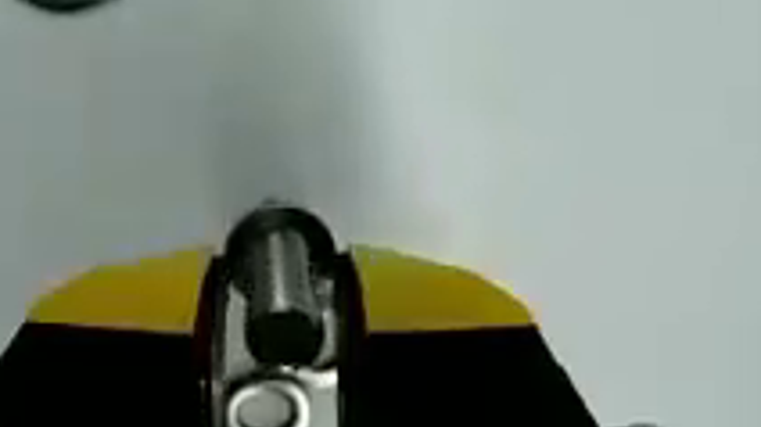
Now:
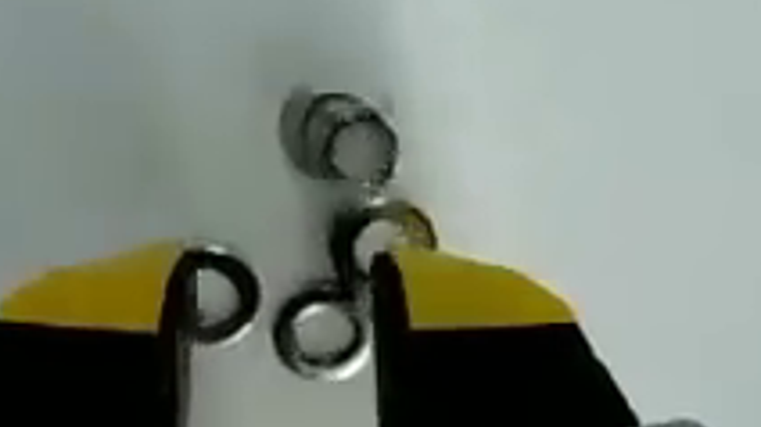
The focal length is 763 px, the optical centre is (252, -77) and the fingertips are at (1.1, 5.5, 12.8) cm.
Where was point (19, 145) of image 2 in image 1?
out of view
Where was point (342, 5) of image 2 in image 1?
[296, 111]
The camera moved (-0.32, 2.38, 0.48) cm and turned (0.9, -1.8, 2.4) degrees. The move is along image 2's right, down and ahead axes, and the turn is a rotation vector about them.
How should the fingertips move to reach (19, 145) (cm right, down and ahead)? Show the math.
Match in image 1: out of view, so can't triangulate
Depth by eye: about 14.0 cm
Right of the camera: about -4.6 cm
Down from the camera: about 4.4 cm
From the fingertips = (right, down, depth) - fingertips = (-4.6, 4.4, 14.0) - (1.1, 5.5, 12.8) = (-5.7, -1.1, 1.2) cm
Would closing now pinch that exact spot? no
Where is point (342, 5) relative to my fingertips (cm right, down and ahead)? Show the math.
Match in image 1: (296, 111)
Lens distortion: small
Corrected for the turn = (296, 111) rotated by (-0.9, 1.8, -2.4) degrees = (328, 122)
Disparity in y = 122 - 5 = 117 px
Pixels from centre = 122 - (-77) = 199 px
Depth = (focal length * move down - pixels from centre * move ahead) / disparity = (763 * 2.38 - 199 * 0.48) / 117 = (1815.94 - 95.52) / 117 = 1720.42 / 117 = 14.7 cm
Right of the camera = (x - centre x) * depth / focal length = (342 - 252) * 14.7 / 763 = 1.7 cm
Down from the camera = (y - centre y) * depth / focal length = (5 - (-77)) * 14.7 / 763 = 1.6 cm
From the fingertips = (right, down, depth) - fingertips = (1.7, 1.6, 14.7) - (1.1, 5.5, 12.8) = (0.6, -3.9, 1.9) cm
Would closing now pinch that exact spot? no
